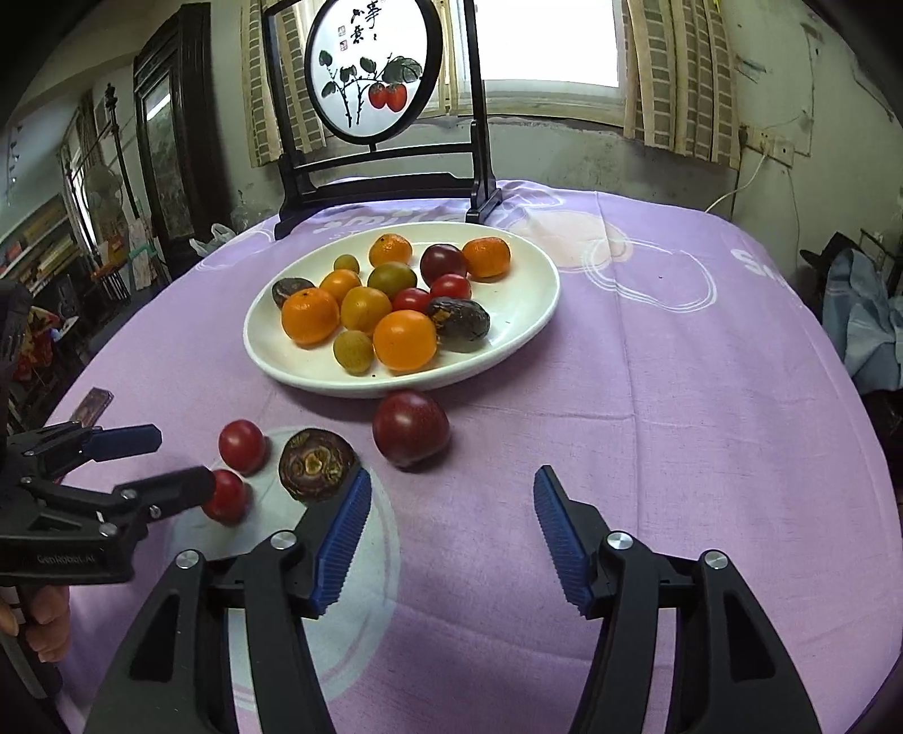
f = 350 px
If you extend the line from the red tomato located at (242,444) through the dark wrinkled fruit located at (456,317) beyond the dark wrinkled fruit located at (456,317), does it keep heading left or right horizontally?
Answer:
right
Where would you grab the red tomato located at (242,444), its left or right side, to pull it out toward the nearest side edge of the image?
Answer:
left
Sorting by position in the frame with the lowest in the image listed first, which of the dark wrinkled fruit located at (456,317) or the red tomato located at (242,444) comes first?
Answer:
the red tomato
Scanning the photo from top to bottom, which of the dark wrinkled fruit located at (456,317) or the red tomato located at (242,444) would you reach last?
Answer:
the red tomato
